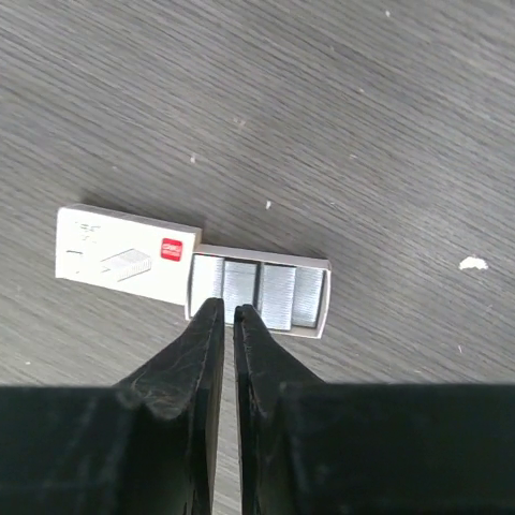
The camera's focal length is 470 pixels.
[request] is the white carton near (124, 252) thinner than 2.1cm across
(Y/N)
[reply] N
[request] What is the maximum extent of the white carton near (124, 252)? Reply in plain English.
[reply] The length of the white carton near (124, 252) is about 5cm.
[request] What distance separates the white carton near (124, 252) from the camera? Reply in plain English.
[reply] Measured from the camera, the white carton near (124, 252) is 18cm away.
